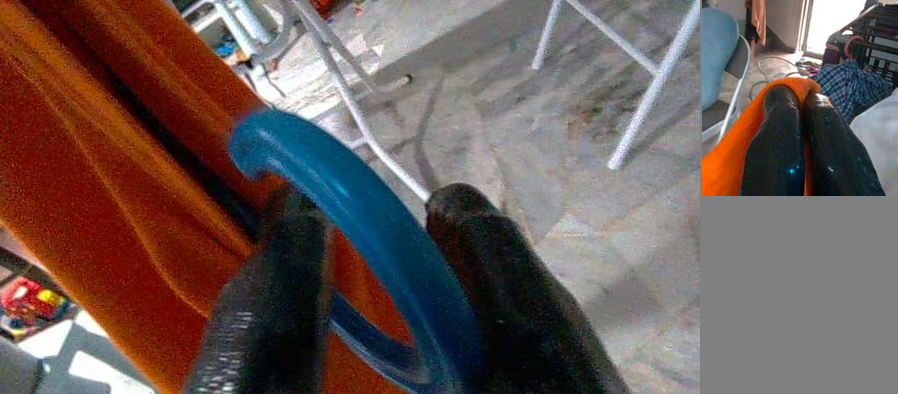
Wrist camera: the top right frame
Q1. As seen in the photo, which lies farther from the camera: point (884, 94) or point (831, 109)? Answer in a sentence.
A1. In terms of distance to the camera, between point (884, 94) and point (831, 109) the larger belongs to point (884, 94).

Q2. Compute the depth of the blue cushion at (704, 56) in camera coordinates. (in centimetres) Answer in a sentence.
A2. The camera sees the blue cushion at (704, 56) at a depth of 94.4 centimetres.

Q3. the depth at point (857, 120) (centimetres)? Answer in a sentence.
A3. The estimated depth of point (857, 120) from the camera is 64.6 centimetres.

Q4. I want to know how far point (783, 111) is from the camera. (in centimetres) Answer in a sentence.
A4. The picture puts point (783, 111) at a depth of 7.4 centimetres.

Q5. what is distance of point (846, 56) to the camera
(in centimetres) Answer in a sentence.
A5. Point (846, 56) sits 75.9 centimetres from the camera.

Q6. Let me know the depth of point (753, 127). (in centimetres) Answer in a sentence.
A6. Along the camera's viewing axis, point (753, 127) is 9.6 centimetres out.

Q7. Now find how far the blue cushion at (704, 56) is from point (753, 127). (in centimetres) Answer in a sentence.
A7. As the crow flies, point (753, 127) to the blue cushion at (704, 56) is 95.7 centimetres.

